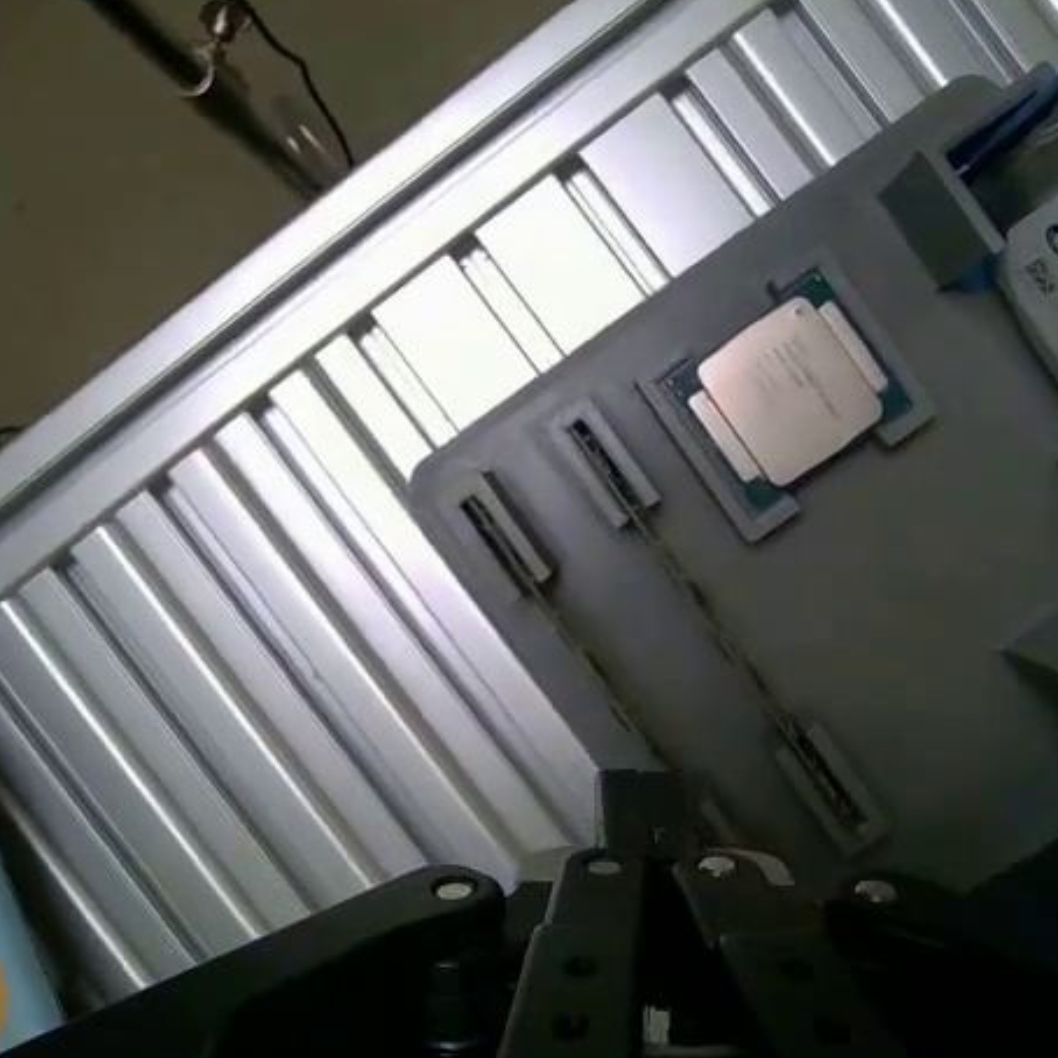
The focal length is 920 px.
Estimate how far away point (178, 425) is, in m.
0.283
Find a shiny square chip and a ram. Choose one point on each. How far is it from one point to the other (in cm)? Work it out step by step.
Shiny square chip: at (793, 399), depth ≈ 25.3 cm
Ram: at (711, 635), depth ≈ 27.0 cm
Offset across the image ≈ 7.0 cm
Depth offset = 27.0 − 25.3 = 1.7 cm
Distance = √(offset across the image² + depth offset²) = √(7.0² + 1.7²) = 7.2 cm
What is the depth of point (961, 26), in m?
0.270
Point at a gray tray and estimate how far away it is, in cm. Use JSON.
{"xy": [921, 595], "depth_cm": 26.7}
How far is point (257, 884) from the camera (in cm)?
28.8
